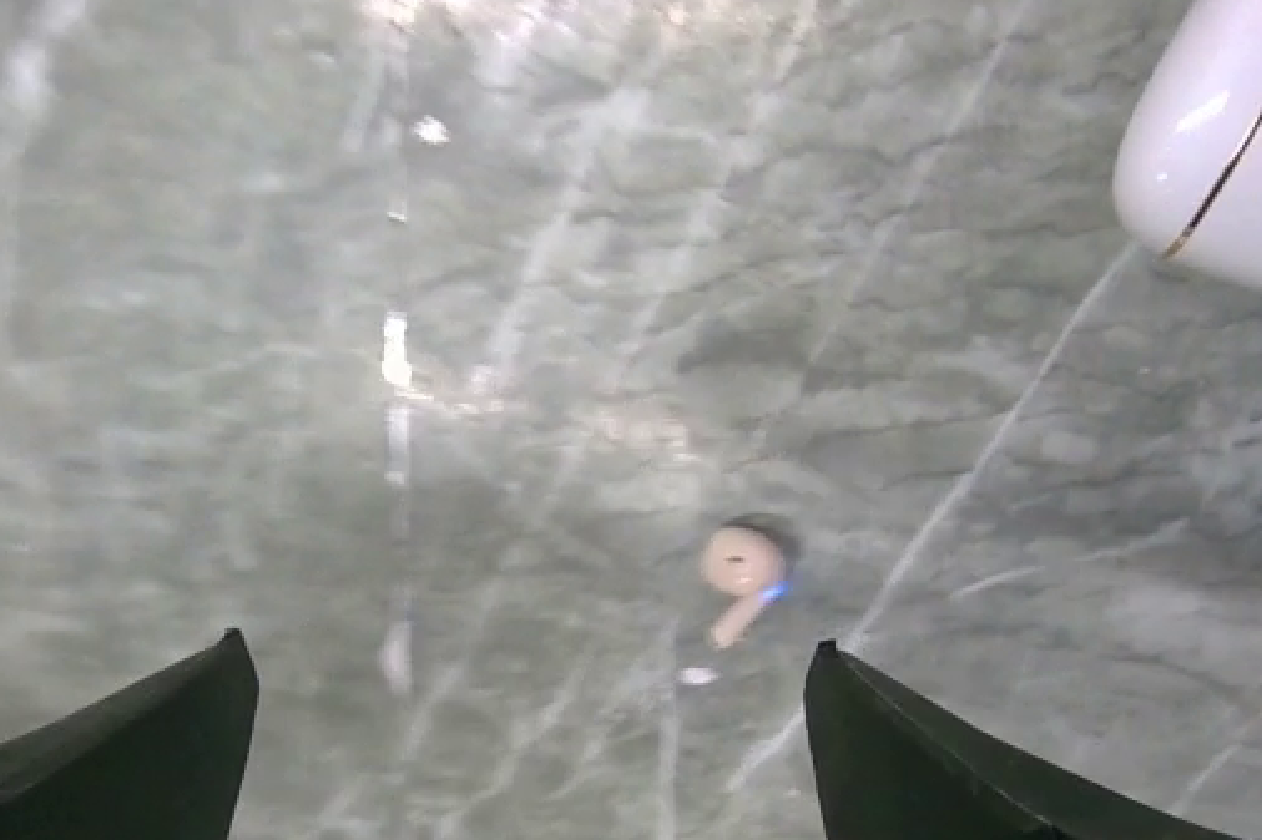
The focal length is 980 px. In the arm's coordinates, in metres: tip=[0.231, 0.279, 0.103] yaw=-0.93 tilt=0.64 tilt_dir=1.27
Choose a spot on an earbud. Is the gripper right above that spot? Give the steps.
Earbud: pixel (746, 564)
Going straight down, the gripper lands at: (700, 493)
Gap right in the image ≈ 0.013 m
Gap up in the image ≈ -0.015 m
Image right, in the arm's axes = (cos(yaw), sin(yaw)) = (cos(-0.93), sin(-0.93)) = (0.598, -0.802)
Image up, in the arm's axes = (-sin(yaw), cos(yaw)) = (0.802, 0.598)
Move = gap right * image right + gap up * image up = 0.013 * (0.598, -0.802) + (-0.015) * (0.802, 0.598) = (-0.004, -0.019) m
New position = tip + move = (0.231, 0.279) + (-0.004, -0.019) = (0.227, 0.260) m
Length of the move = sqrt((-0.004)^2 + (-0.019)^2) = 0.019 m
Lined up (within 0.02 m)? 0.019 < 0.02, so yes
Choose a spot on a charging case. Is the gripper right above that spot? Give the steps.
Charging case: pixel (1228, 170)
Going straight down, the gripper lands at: (700, 493)
Gap right in the image ≈ 0.088 m
Gap up in the image ≈ 0.071 m
Image right, in the arm's axes = (cos(yaw), sin(yaw)) = (cos(-0.93), sin(-0.93)) = (0.598, -0.802)
Image up, in the arm's axes = (-sin(yaw), cos(yaw)) = (0.802, 0.598)
Move = gap right * image right + gap up * image up = 0.088 * (0.598, -0.802) + 0.071 * (0.802, 0.598) = (0.110, -0.028) m
New position = tip + move = (0.231, 0.279) + (0.110, -0.028) = (0.341, 0.251) m
Length of the move = sqrt(0.110^2 + (-0.028)^2) = 0.114 m
Lined up (within 0.02 m)? 0.114 >= 0.02, so no
